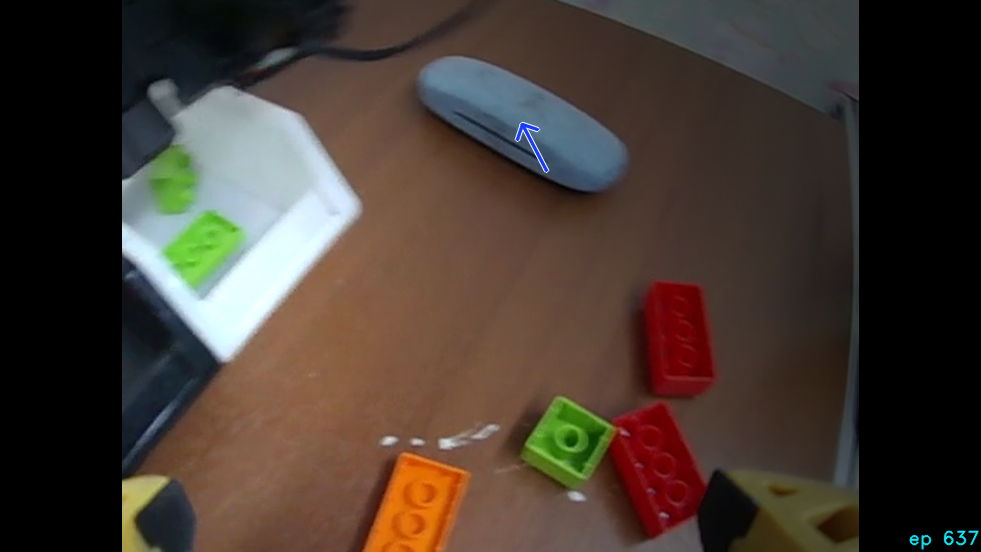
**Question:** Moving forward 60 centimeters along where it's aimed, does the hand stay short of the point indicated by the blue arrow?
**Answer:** No

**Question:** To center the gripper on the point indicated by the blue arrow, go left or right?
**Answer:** right

